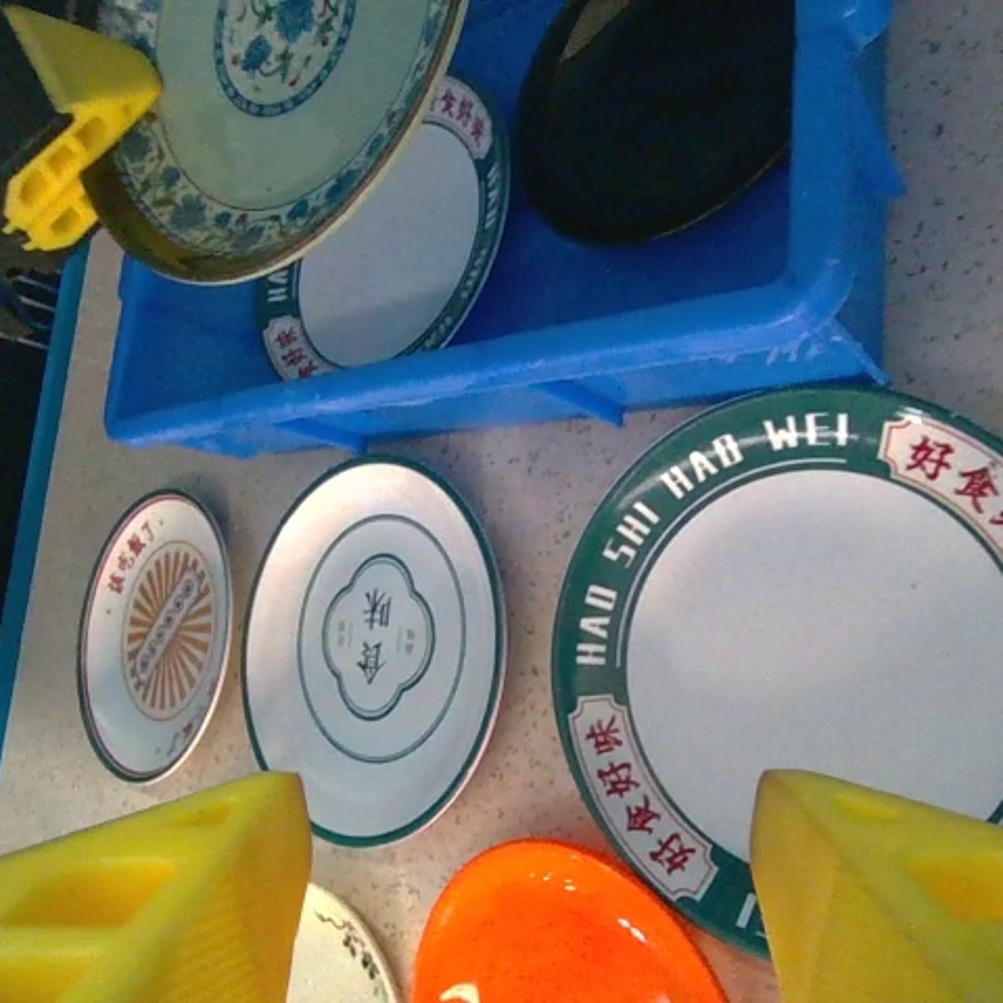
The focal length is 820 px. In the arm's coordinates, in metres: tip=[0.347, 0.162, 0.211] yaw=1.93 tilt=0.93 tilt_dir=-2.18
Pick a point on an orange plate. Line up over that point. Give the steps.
Orange plate: at (540, 924)
Where the gripper would land: (923, 758)
Gap right in the image: about -0.142 m
Gap up in the image: about -0.062 m
Image right, in the arm's axes = (cos(yaw), sin(yaw)) = (cos(1.93), sin(1.93)) = (-0.352, 0.936)
Image up, in the arm's axes = (-sin(yaw), cos(yaw)) = (-0.936, -0.352)
Move = gap right * image right + gap up * image up = -0.142 * (-0.352, 0.936) + (-0.062) * (-0.936, -0.352) = (0.108, -0.111) m
Goal = tip + move = (0.347, 0.162) + (0.108, -0.111) = (0.455, 0.051) m
Distance to move = sqrt(0.108^2 + (-0.111)^2) = 0.155 m
Lined up to begin with (within 0.02 m)? 0.155 >= 0.02, so no
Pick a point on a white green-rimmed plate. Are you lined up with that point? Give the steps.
White green-rimmed plate: at (836, 584)
Where the gripper would land: (923, 758)
Gap right in the image: about -0.019 m
Gap up in the image: about 0.054 m
Image right, in the arm's axes = (cos(yaw), sin(yaw)) = (cos(1.93), sin(1.93)) = (-0.352, 0.936)
Image up, in the arm's axes = (-sin(yaw), cos(yaw)) = (-0.936, -0.352)
Move = gap right * image right + gap up * image up = -0.019 * (-0.352, 0.936) + 0.054 * (-0.936, -0.352) = (-0.044, -0.037) m
Goal = tip + move = (0.347, 0.162) + (-0.044, -0.037) = (0.303, 0.125) m
Distance to move = sqrt((-0.044)^2 + (-0.037)^2) = 0.057 m
Lined up (within 0.02 m)? 0.057 >= 0.02, so no
